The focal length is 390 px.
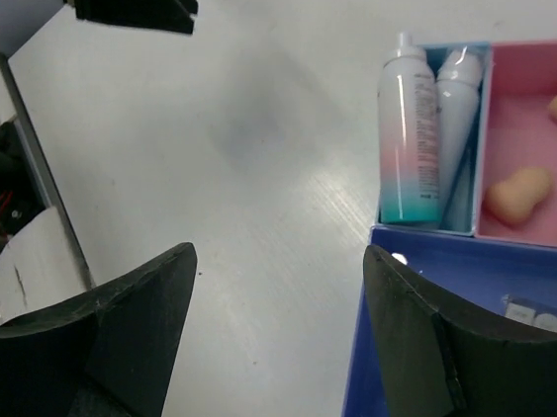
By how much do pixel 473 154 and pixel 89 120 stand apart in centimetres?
52.9

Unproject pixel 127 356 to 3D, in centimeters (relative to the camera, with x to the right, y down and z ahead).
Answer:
(-3.6, 3.5, 9.3)

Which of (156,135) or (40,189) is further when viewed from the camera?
(40,189)

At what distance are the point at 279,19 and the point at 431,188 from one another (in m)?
0.338

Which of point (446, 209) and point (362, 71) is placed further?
point (362, 71)

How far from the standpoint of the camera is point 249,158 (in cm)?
46.1

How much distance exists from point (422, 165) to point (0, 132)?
67.1 cm

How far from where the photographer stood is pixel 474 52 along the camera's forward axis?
0.311 meters

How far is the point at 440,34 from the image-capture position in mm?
411

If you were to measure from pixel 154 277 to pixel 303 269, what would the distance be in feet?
0.983

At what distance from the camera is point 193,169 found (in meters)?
0.489

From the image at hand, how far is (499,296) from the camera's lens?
1.062 ft

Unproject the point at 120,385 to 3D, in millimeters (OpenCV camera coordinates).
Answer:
(-36, 41, 90)

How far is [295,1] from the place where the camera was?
499 mm

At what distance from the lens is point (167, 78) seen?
548mm

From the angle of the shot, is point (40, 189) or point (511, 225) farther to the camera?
point (40, 189)

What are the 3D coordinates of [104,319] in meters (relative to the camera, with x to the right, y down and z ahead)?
(-0.036, 0.023, 0.083)

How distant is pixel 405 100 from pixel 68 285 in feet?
1.520

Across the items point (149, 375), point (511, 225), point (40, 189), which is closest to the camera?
point (149, 375)

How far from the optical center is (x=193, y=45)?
54.6 cm

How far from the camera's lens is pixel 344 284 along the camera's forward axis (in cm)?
38.1

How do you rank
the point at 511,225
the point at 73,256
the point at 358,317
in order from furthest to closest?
the point at 73,256
the point at 511,225
the point at 358,317

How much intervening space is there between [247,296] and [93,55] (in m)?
0.479
